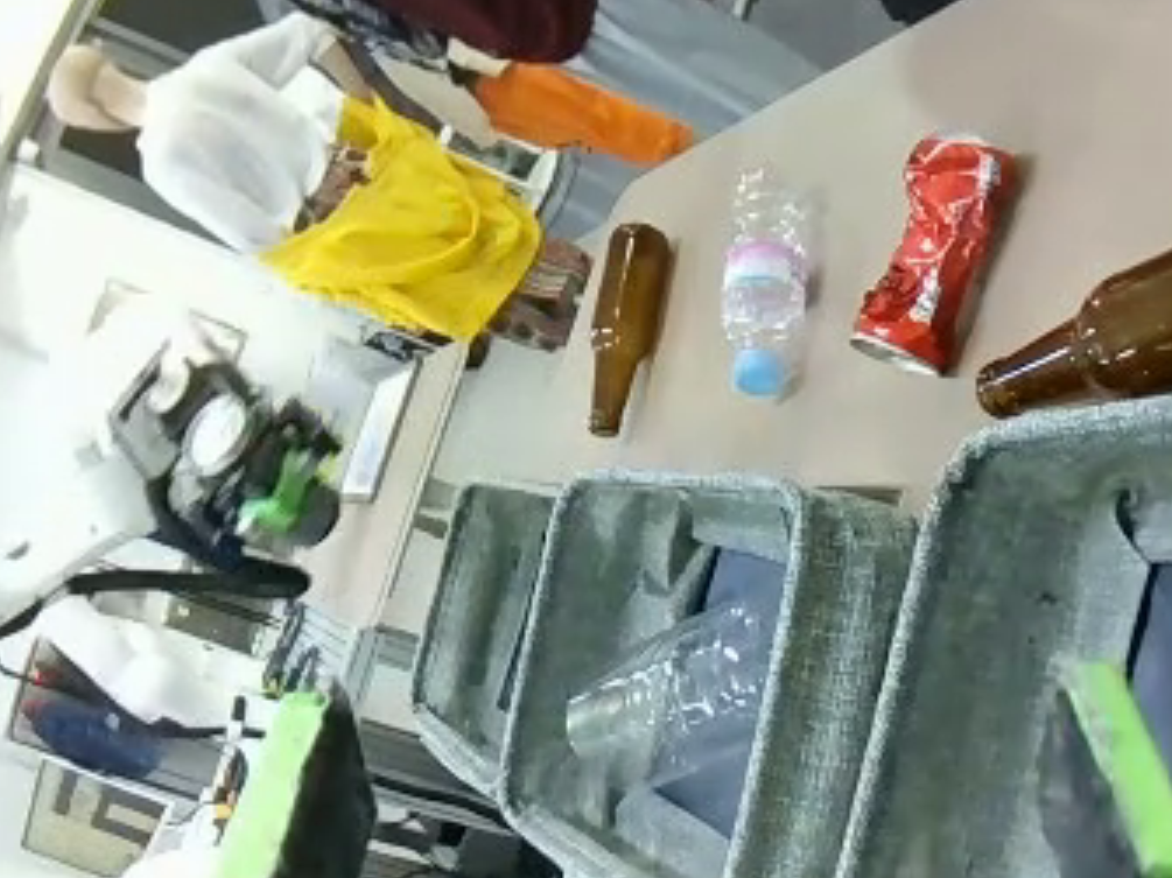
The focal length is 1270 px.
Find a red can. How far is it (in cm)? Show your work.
Location: (956, 176)
Endpoints: (895, 362), (973, 137)
Apparent span = sqrt((973 - 895)^2 + (362 - 137)^2) = 238 px
True span ≈ 12.5 cm
Depth = focal length * true span / apparent span = 1270 * 12.5 / 238 = 66.7 cm
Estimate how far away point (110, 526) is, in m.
0.95
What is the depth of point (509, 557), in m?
1.10
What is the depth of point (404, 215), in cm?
257.4
